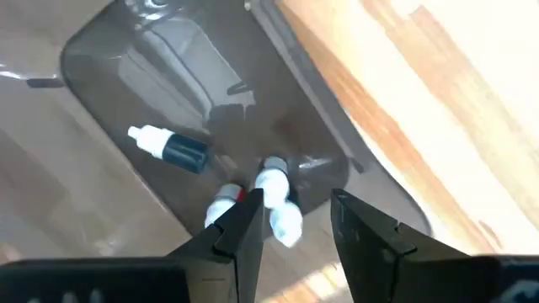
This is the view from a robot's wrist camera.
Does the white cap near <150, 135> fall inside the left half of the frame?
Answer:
yes
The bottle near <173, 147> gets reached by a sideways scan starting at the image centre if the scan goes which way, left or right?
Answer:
left
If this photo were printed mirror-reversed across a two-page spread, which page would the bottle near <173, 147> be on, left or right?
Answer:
right
